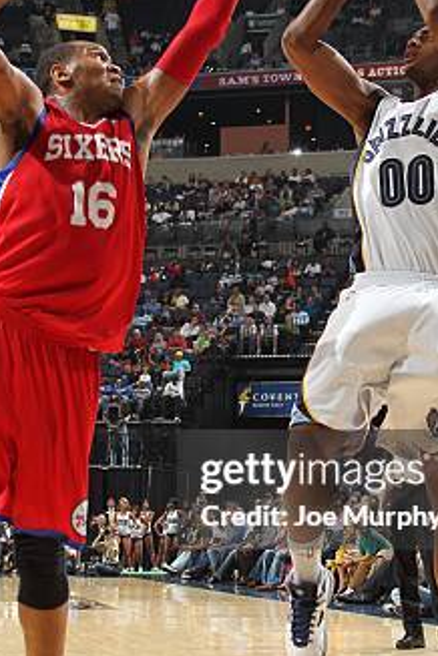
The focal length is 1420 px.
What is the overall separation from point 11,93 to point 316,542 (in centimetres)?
176

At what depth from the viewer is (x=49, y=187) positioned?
13.1 ft

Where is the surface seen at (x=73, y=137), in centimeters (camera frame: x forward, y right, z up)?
(405, -41, 54)

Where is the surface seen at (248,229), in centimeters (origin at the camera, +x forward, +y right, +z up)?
(2904, 60, 202)

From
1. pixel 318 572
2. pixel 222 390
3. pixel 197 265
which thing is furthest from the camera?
pixel 197 265

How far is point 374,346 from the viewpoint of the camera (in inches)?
170

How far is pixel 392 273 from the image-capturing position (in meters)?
4.38

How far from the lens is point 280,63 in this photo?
116ft

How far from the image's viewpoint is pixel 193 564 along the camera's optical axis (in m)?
18.0

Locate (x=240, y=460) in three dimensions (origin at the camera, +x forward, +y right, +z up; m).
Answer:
(18.41, 0.27, -1.71)

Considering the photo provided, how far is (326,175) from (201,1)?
2867 cm

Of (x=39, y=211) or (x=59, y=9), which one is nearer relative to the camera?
(x=39, y=211)

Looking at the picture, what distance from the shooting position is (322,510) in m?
4.54

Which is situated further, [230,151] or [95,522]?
[230,151]

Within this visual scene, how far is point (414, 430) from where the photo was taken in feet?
15.0

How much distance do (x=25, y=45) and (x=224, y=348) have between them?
49.6ft

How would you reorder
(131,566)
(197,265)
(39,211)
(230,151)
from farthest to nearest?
(230,151) > (197,265) > (131,566) > (39,211)

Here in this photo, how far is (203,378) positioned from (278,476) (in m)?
5.81

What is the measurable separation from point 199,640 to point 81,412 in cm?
687

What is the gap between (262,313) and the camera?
2615 cm

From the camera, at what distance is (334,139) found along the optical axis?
36.1 m

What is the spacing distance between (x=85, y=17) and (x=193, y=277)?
12.2 m

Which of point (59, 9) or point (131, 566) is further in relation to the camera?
point (59, 9)
